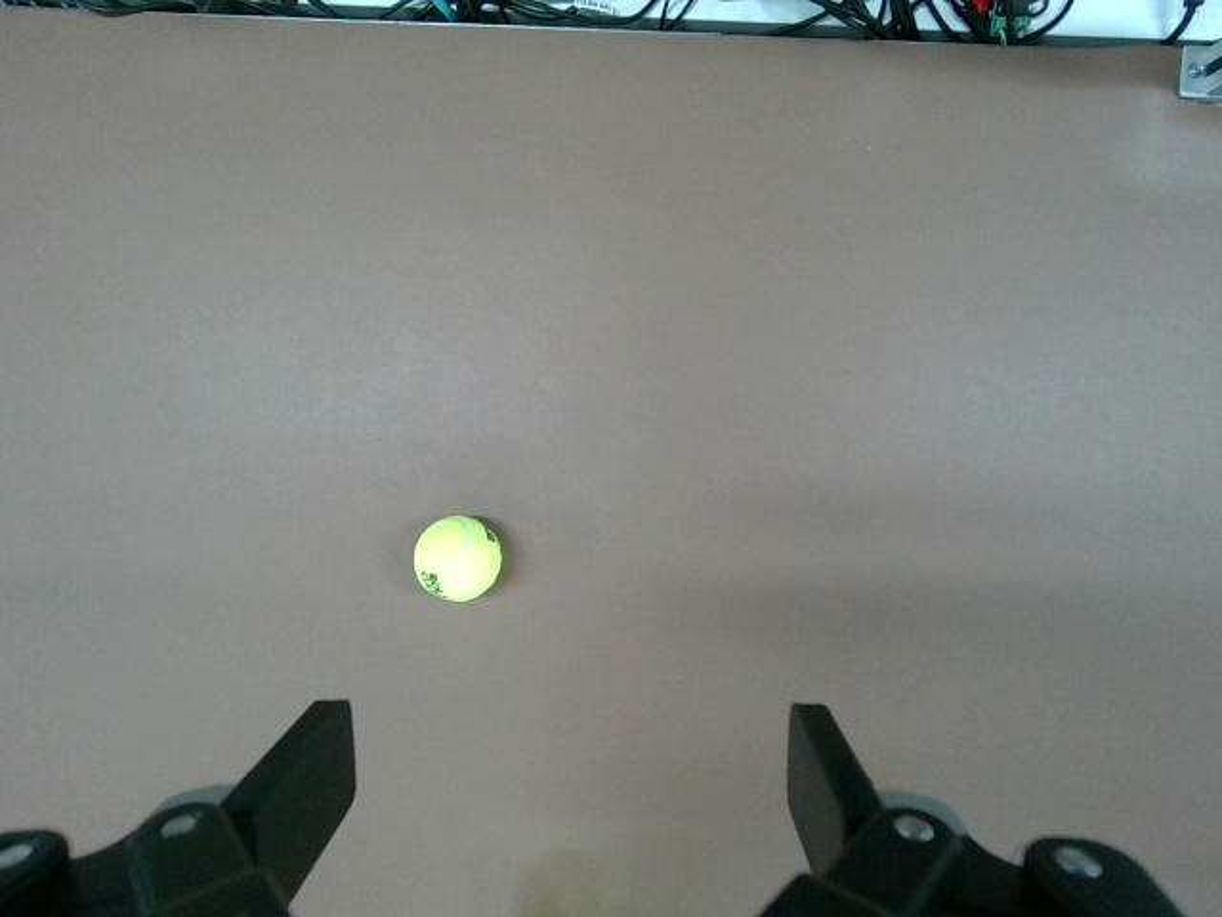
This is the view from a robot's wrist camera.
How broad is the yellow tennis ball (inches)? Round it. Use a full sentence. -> The real-world width of the yellow tennis ball is close to 3 inches.
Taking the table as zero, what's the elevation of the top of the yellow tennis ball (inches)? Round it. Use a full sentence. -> The top of the yellow tennis ball is 2 inches above the table.
